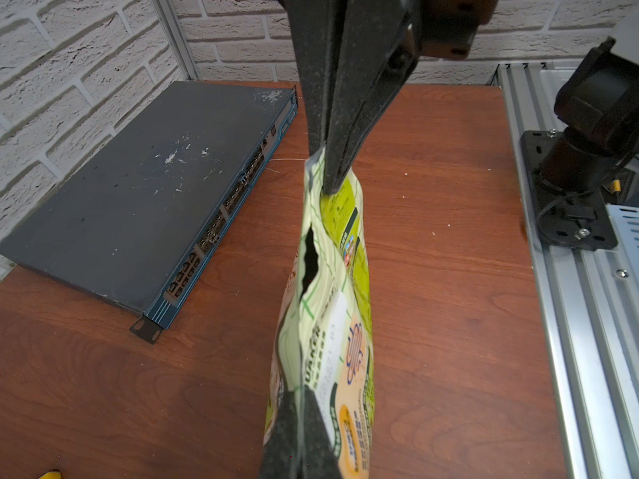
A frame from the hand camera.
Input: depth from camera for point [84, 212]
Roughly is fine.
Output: ~14 in
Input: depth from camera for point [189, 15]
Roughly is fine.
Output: ~24 in
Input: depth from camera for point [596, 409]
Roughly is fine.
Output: ~10 in
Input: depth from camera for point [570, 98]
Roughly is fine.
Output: ~12 in
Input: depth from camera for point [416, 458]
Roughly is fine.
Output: ~9 in
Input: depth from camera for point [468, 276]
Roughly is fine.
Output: ~13 in
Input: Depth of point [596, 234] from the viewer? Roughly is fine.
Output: ~13 in
